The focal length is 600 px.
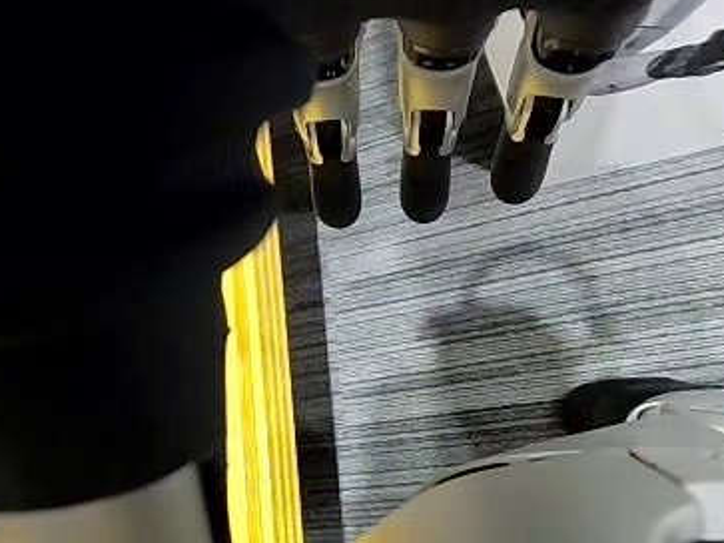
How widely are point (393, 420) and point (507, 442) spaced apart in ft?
0.399

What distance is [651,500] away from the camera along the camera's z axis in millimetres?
98

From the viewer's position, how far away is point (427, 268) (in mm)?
637

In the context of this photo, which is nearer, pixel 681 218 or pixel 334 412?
pixel 681 218

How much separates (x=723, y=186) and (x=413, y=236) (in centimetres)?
29.3

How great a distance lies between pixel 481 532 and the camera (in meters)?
0.090

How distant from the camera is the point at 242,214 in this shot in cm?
6.1

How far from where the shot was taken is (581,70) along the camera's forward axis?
126 mm

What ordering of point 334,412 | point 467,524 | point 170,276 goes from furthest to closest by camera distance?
point 334,412 > point 467,524 > point 170,276

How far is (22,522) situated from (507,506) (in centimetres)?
7.0

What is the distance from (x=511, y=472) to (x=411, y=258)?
53.7cm

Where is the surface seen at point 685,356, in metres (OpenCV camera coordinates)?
(0.290, 0.076, 0.525)

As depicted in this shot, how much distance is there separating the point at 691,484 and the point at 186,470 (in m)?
0.103

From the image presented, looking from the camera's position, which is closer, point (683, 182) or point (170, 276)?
point (170, 276)

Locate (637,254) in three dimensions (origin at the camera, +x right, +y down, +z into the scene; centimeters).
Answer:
(25.7, -1.6, 55.3)

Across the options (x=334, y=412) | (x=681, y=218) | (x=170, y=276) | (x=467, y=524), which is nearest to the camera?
(x=170, y=276)

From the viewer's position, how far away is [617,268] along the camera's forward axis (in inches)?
22.08

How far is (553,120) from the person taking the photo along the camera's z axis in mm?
147

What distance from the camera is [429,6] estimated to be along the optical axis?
0.242 feet

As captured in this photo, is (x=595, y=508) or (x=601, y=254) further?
(x=601, y=254)

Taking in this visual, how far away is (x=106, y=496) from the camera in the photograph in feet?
0.202

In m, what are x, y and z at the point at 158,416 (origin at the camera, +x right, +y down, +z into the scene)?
(-0.021, 0.015, 0.062)

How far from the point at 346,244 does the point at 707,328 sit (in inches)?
14.58
